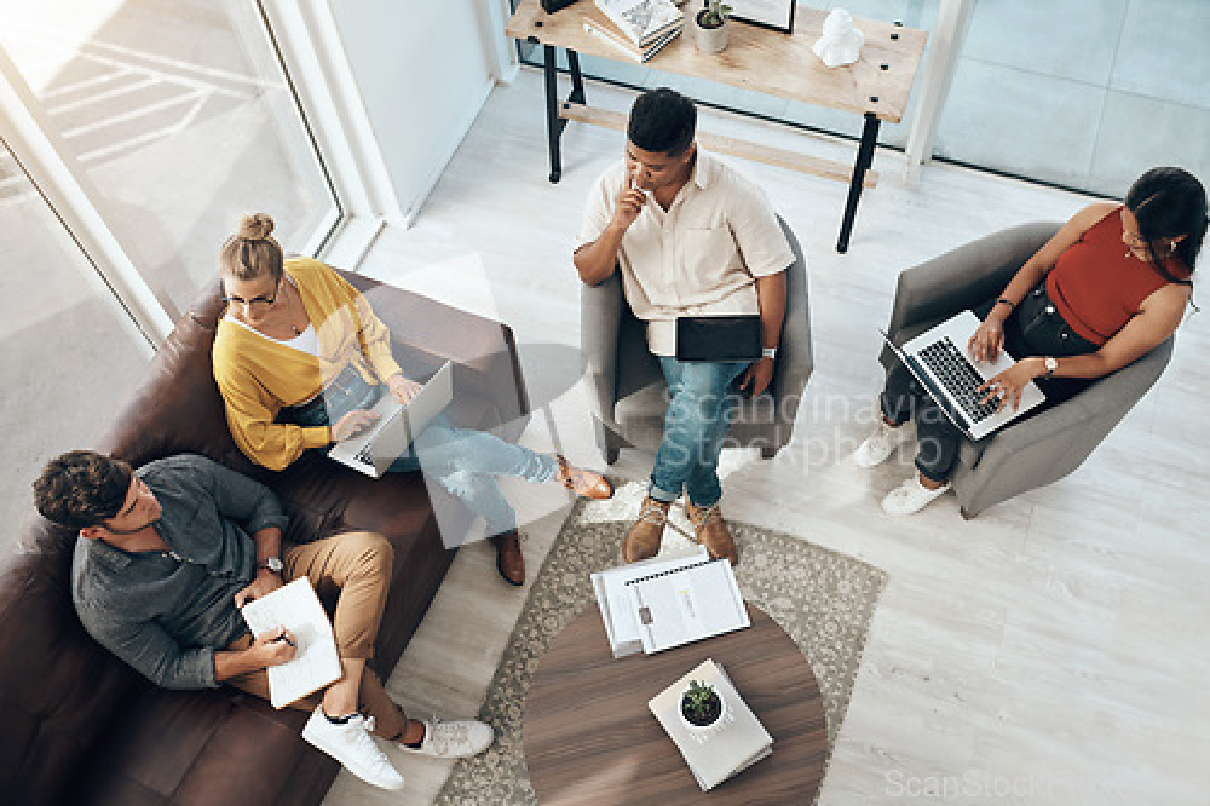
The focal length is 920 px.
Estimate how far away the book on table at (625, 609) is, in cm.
226.6
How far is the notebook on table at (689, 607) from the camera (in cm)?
225.0
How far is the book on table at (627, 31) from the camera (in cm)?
300.3
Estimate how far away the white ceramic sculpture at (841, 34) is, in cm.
292.2
